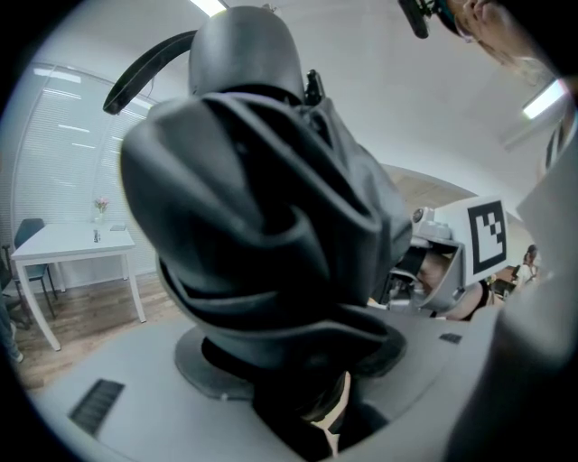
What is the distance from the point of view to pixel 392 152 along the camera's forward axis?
1583 millimetres

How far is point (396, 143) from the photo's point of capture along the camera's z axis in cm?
151.5

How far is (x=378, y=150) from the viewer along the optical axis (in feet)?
5.46

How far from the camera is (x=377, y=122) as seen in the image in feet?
5.03

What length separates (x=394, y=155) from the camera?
1585mm

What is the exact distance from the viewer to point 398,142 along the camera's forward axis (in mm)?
1498

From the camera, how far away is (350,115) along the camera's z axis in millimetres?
1665

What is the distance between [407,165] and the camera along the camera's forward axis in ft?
5.01

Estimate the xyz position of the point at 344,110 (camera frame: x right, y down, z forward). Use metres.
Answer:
(0.877, -1.955, 1.677)

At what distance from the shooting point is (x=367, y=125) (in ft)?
5.33
